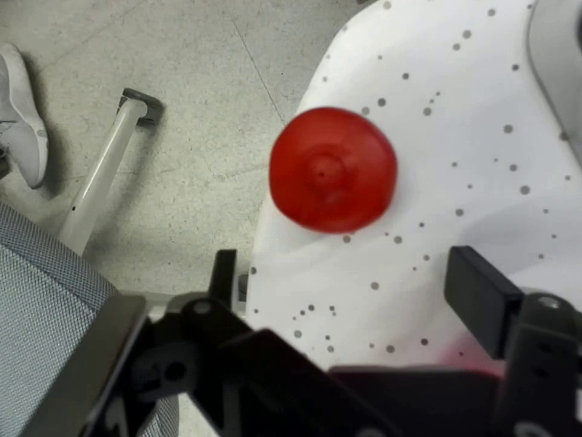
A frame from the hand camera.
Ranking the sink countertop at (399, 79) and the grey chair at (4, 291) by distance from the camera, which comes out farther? The grey chair.
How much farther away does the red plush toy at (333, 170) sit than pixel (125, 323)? 4 centimetres.
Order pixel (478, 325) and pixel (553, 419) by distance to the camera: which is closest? Pixel (553, 419).
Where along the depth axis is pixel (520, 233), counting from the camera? 17 centimetres.
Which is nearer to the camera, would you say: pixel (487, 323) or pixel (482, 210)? Pixel (487, 323).
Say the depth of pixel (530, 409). 8 centimetres.
